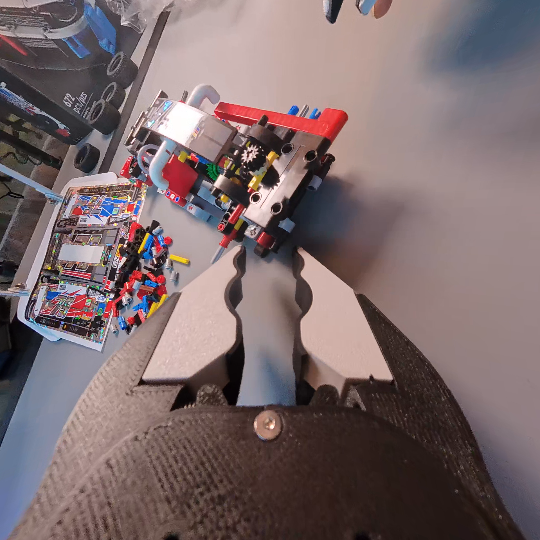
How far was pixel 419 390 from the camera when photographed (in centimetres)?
6.1

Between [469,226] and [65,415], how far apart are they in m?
0.38

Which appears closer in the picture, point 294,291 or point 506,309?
point 506,309

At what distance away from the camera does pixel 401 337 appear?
0.249 feet

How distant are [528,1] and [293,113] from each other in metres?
0.15

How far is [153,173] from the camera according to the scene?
0.16 meters

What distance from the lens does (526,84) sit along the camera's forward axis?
12.2cm

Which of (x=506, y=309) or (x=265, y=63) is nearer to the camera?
(x=506, y=309)

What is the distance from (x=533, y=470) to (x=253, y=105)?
0.30m

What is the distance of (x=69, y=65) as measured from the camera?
0.33 m

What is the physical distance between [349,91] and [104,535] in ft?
0.79

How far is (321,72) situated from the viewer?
18.9cm

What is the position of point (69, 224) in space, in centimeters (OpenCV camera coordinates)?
(-27.1, -6.2, 30.5)

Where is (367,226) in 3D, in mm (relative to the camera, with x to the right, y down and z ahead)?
(61, -27, 143)

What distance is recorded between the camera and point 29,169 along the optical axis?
2652 mm

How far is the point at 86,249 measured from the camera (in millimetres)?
285

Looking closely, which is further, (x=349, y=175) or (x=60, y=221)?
(x=60, y=221)

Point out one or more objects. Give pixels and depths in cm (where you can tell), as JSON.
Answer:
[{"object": "red beam", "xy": [277, 117], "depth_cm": 13.5}, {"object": "sticker sheet", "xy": [79, 263], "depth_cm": 28.3}, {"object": "half-built lego car", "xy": [222, 163]}, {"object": "grey table", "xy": [409, 204], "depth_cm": 13.5}]
